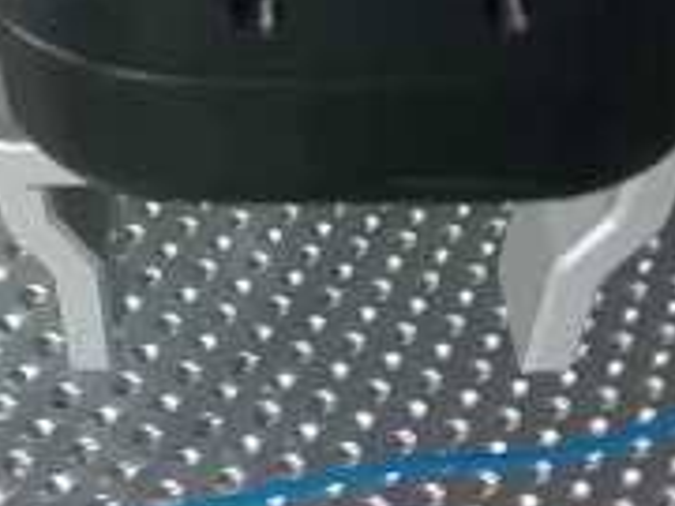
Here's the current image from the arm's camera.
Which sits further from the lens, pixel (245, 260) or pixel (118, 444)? Pixel (245, 260)
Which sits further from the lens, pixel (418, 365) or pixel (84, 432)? Pixel (418, 365)
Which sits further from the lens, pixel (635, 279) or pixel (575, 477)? Pixel (635, 279)
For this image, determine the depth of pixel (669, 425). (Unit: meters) About 0.399 metres
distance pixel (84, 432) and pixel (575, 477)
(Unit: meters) About 0.158 metres
